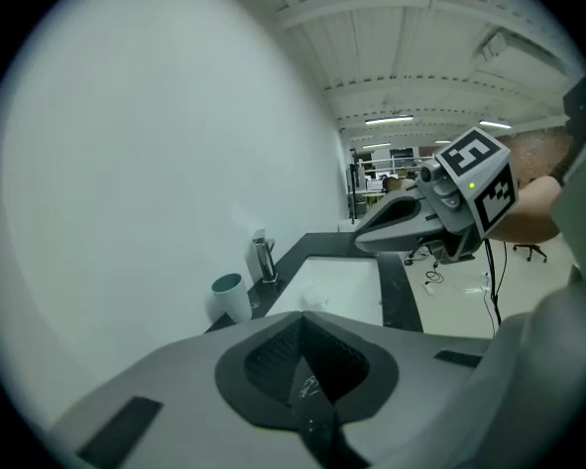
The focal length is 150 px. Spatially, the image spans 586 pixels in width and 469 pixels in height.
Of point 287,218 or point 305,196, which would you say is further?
point 305,196

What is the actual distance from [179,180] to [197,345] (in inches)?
16.39

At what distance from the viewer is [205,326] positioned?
0.371 meters

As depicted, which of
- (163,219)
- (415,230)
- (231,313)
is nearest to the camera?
(415,230)

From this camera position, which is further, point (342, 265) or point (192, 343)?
point (342, 265)

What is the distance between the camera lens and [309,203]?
119.6 cm

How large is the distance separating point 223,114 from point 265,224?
472 millimetres

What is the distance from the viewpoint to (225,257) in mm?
472

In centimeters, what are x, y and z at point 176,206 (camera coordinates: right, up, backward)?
(-29.2, 7.0, -32.5)

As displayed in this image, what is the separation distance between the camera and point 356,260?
24.98 inches

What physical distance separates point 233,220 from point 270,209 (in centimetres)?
23.7

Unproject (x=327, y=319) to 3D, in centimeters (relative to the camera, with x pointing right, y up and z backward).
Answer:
(2.1, -5.3, -8.3)

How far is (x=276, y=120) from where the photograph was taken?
76.9 cm

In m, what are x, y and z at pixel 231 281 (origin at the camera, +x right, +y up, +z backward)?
(-0.182, -0.137, -0.416)

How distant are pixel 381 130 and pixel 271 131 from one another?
5.760 metres

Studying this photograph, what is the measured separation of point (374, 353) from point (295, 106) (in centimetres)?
150.5

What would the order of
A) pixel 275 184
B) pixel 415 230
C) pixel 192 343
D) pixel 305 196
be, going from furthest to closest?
pixel 305 196
pixel 275 184
pixel 415 230
pixel 192 343

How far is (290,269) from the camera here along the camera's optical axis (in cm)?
64.4

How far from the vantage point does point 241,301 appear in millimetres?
383

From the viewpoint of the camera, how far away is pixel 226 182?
0.475 m

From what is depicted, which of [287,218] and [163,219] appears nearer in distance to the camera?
[163,219]

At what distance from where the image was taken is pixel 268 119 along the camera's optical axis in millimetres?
693

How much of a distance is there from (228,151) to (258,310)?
0.547 metres
